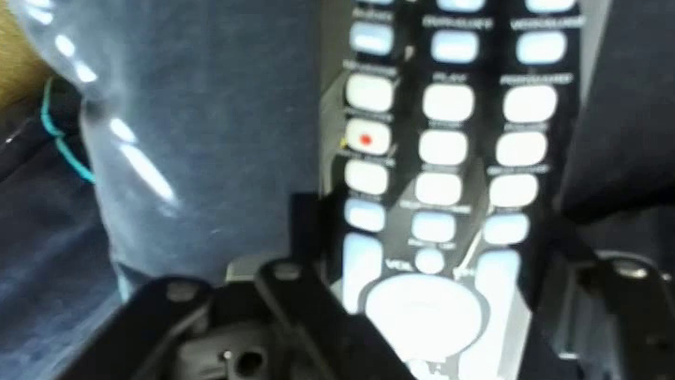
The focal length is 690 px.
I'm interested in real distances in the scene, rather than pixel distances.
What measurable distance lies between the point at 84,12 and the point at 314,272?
156 mm

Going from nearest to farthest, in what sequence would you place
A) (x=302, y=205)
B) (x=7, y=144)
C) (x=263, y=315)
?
(x=263, y=315), (x=302, y=205), (x=7, y=144)

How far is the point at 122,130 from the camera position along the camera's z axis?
0.264 m

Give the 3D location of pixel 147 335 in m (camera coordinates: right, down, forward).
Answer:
(-0.029, 0.022, 0.106)

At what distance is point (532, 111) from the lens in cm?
12.6

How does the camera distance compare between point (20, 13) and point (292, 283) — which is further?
point (20, 13)

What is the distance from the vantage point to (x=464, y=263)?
0.144 metres

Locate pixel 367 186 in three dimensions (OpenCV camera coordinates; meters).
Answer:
(0.006, -0.001, 0.138)

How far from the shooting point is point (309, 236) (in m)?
0.143

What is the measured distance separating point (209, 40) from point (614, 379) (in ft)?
0.555

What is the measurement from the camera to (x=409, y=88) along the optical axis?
0.125m

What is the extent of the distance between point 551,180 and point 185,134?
15.6 cm

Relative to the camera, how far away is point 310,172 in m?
0.264

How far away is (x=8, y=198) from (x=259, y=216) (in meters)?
0.287

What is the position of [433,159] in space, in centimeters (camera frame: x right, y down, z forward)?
(1.8, -0.6, 13.2)

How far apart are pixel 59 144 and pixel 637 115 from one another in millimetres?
374

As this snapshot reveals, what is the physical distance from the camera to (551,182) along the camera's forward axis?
0.448 ft

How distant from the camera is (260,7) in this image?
218 millimetres

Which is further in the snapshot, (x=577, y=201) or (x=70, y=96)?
(x=70, y=96)

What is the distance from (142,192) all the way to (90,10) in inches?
3.38

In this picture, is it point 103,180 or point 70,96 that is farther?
point 70,96

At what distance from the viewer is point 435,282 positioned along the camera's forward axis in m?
0.146

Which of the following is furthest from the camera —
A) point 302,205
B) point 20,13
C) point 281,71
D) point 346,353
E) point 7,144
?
point 7,144
